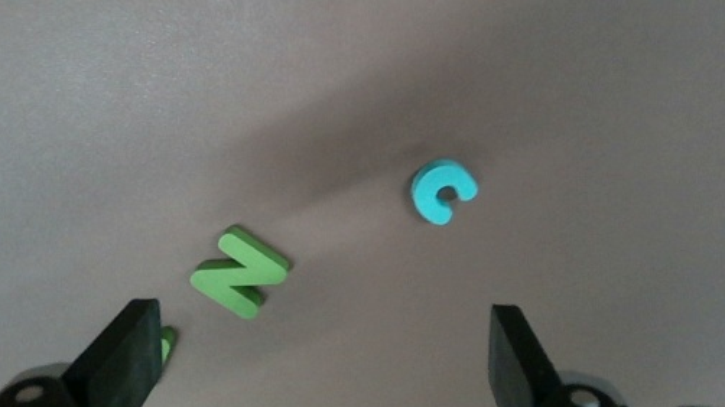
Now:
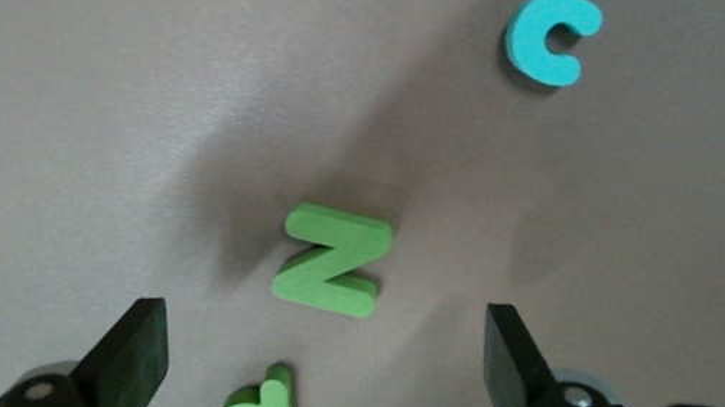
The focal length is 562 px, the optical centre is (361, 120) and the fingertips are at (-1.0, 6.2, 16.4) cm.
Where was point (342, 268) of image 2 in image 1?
[246, 282]
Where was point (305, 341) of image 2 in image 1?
[196, 319]
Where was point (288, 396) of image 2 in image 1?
[167, 352]
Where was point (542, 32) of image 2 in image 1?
[436, 189]
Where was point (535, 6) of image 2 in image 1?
[434, 171]
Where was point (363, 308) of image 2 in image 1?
[248, 312]
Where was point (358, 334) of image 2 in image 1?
[235, 326]
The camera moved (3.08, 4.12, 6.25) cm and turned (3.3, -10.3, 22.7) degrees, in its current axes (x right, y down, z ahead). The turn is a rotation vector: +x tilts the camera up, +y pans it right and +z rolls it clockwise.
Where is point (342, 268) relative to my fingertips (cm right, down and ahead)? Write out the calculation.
Same point in image 1: (246, 282)
Lens distortion: small
With the camera's turn undone = (246, 282) rotated by (-3.3, 10.3, -22.7) degrees = (423, 328)
Disparity in x = 423 - 342 = 81 px
Pixels from centre = 423 - 361 = 62 px
Depth = (focal length × move right - pixels from centre × move ahead) / disparity = (562 × 3.08 - 62 × 6.25) / 81 = (1730.96 - 387.5) / 81 = 1343.46 / 81 = 16.6 cm
Right of the camera = (x - centre x) × depth / focal length = (342 - 361) × 16.6 / 562 = -0.6 cm
Down from the camera = (y - centre y) × depth / focal length = (268 - 120) × 16.6 / 562 = 4.4 cm
From the fingertips = (right, down, depth) - fingertips = (-0.6, 4.4, 16.6) - (-1.0, 6.2, 16.4) = (0.4, -1.8, 0.2) cm
Would closing now pinch that exact spot? no
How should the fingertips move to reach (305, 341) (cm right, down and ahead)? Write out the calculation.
Same point in image 1: (196, 319)
Lens distortion: small
With the camera's turn undone = (196, 319) rotated by (-3.3, 10.3, -22.7) degrees = (391, 380)
Disparity in x = 391 - 305 = 86 px
Pixels from centre = 391 - 361 = 30 px
Depth = (focal length × move right - pixels from centre × move ahead) / disparity = (562 × 3.08 - 30 × 6.25) / 86 = (1730.96 - 187.5) / 86 = 1543.46 / 86 = 17.9 cm
Right of the camera = (x - centre x) × depth / focal length = (305 - 361) × 17.9 / 562 = -1.8 cm
Down from the camera = (y - centre y) × depth / focal length = (341 - 120) × 17.9 / 562 = 7.0 cm
From the fingertips = (right, down, depth) - fingertips = (-1.8, 7.0, 17.9) - (-1.0, 6.2, 16.4) = (-0.8, 0.8, 1.5) cm
Would closing now pinch that exact spot? maybe
